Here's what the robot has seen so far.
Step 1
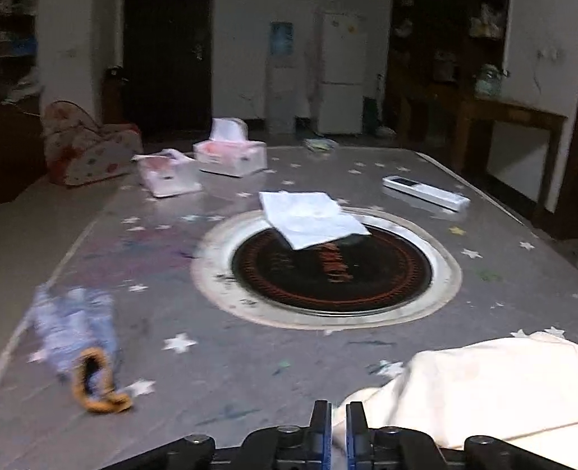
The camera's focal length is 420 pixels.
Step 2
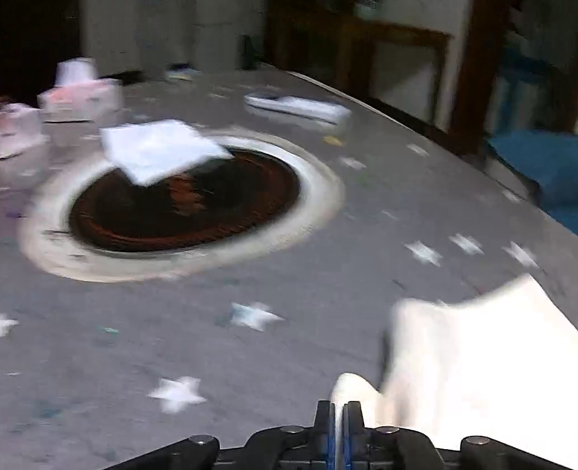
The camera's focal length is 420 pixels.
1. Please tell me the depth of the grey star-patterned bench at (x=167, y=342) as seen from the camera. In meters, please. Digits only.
0.223
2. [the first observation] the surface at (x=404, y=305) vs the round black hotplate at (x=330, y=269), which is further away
round black hotplate at (x=330, y=269)
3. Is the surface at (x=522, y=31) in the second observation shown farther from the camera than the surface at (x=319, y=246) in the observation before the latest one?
Yes.
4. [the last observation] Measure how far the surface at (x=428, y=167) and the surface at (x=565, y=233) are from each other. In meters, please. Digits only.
0.173
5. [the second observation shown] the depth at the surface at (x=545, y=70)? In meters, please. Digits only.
2.726
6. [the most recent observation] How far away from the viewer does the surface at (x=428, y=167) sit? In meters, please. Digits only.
0.461
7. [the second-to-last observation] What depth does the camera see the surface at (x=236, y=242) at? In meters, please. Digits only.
0.534
